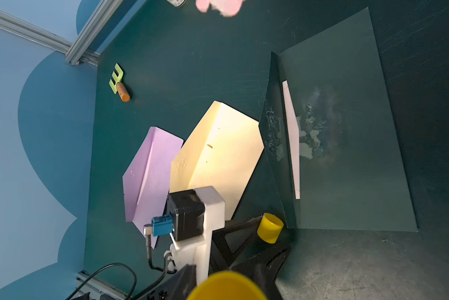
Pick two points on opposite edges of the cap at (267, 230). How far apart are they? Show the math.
Physical size ~ 3.2 cm
Edge pixels: (263, 240), (275, 216)
Size in pixels = sqrt((275 - 263)**2 + (240 - 216)**2) = 27 px
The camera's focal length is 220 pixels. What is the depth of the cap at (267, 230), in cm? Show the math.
Distance from the camera = focal length * physical size / size in pixels = 220 * 3.2 / 27 = 26.1 cm
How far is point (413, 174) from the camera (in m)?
0.203
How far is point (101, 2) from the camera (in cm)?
59.1
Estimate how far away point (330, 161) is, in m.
0.250
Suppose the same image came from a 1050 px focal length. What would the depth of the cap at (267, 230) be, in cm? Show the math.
Distance from the camera = focal length * physical size / size in pixels = 1050 * 3.2 / 27 = 124.4 cm
